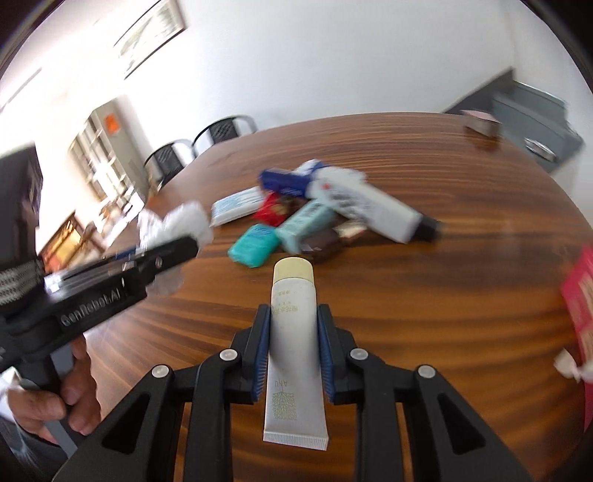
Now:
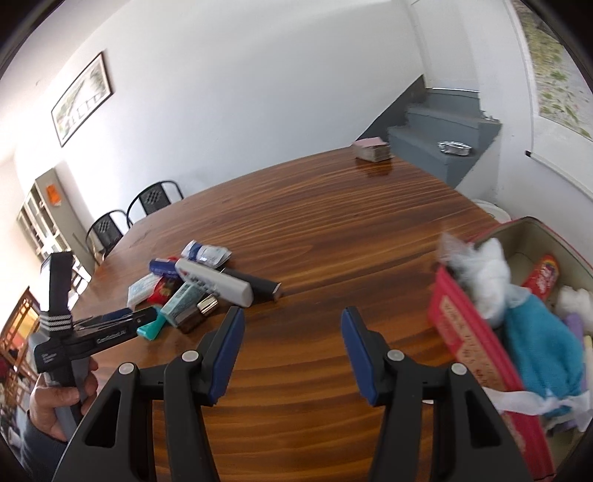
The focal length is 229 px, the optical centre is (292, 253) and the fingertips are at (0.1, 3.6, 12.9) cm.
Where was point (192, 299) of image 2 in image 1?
[327, 222]
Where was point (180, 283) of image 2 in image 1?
[303, 201]
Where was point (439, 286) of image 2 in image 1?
[583, 263]
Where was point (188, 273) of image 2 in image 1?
[333, 187]
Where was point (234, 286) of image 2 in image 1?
[401, 211]
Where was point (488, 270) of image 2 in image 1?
out of view
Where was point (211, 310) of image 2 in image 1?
[352, 239]
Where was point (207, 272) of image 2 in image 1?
[364, 189]
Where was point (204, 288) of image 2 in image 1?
[347, 210]
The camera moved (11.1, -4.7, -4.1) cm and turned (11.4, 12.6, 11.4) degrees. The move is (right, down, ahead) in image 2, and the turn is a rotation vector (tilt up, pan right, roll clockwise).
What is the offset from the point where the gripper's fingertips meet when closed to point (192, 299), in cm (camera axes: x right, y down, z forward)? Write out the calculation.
In image 1: (327, 222)
Lens distortion: too large to triangulate
Depth by eye ≈ 27.6 cm
Right of the camera ≈ -13.1 cm
Down from the camera ≈ 6.0 cm
From the fingertips = (right, down, depth) - fingertips = (-13.1, 6.0, 27.6) - (0.1, 3.6, 12.9) = (-13.2, 2.4, 14.7) cm
Between the fingers? no
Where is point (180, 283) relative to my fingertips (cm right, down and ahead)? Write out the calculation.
In image 1: (303, 201)
Lens distortion: too large to triangulate
Depth by eye ≈ 32.8 cm
Right of the camera ≈ -17.6 cm
Down from the camera ≈ 4.7 cm
From the fingertips = (right, down, depth) - fingertips = (-17.6, 4.7, 32.8) - (0.1, 3.6, 12.9) = (-17.7, 1.1, 19.9) cm
Between the fingers? no
